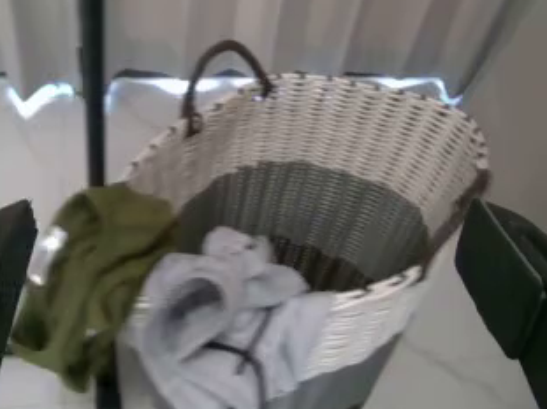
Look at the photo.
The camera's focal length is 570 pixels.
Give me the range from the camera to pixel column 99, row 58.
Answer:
0.630 m, roughly.
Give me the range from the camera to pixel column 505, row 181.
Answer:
1.329 m, roughly.
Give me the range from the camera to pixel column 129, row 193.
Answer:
0.482 m, roughly.
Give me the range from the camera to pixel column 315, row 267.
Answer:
0.970 m, roughly.
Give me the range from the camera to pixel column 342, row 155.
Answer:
0.853 m, roughly.
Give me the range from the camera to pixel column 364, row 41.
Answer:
1.555 m, roughly.
